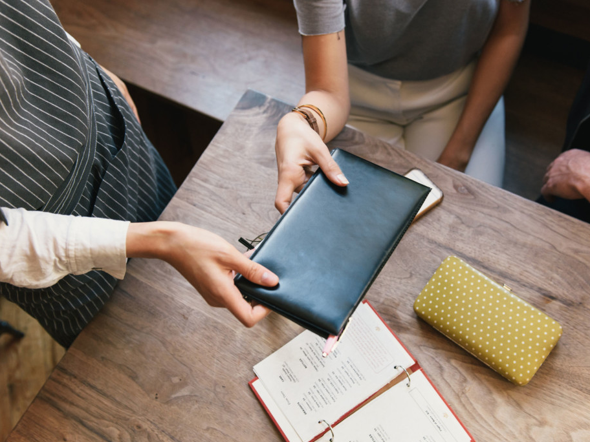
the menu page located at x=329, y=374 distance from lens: 65.8 cm.
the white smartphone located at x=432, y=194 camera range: 74.0 cm.
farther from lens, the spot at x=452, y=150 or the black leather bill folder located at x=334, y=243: The spot at x=452, y=150.
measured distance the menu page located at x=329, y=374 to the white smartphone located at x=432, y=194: 27.6 cm.
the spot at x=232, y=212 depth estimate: 74.6 cm.
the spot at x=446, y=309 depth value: 65.7 cm.
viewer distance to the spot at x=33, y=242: 57.4 cm.
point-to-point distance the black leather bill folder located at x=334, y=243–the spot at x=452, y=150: 50.9 cm.
